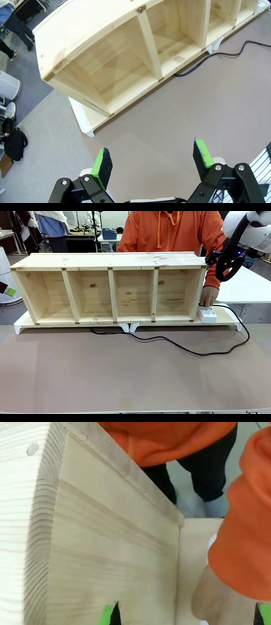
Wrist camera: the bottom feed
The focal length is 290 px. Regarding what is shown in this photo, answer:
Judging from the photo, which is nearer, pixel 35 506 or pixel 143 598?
pixel 35 506

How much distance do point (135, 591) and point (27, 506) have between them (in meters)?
0.144

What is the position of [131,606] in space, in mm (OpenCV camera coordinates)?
(-4, 72, 244)

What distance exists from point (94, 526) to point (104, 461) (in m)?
0.045

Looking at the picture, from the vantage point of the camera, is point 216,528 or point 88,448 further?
point 216,528

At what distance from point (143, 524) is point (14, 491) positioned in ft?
0.480

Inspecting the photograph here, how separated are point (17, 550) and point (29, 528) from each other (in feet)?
0.041

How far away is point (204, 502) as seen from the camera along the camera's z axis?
1229 mm

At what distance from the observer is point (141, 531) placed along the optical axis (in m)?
0.267

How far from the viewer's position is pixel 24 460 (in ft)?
0.473

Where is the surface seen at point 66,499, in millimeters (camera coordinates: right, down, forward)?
(-39, -13, 159)

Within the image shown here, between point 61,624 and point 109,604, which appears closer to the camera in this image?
point 61,624

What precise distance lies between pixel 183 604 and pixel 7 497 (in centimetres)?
29.6

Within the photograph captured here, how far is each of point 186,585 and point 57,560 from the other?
26.4 cm

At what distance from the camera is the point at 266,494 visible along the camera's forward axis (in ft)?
0.615

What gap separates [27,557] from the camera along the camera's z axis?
131 millimetres

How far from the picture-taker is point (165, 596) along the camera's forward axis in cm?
33.5

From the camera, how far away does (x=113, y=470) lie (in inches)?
8.18

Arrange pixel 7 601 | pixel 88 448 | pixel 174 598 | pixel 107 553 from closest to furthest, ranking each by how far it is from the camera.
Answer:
pixel 7 601
pixel 88 448
pixel 107 553
pixel 174 598

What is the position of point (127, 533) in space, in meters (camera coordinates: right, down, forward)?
(-0.006, 0.008, 0.237)

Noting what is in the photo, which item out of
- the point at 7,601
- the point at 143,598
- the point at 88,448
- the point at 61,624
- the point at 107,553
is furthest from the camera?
the point at 143,598

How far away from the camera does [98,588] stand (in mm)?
191

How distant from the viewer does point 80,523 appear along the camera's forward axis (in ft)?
0.568
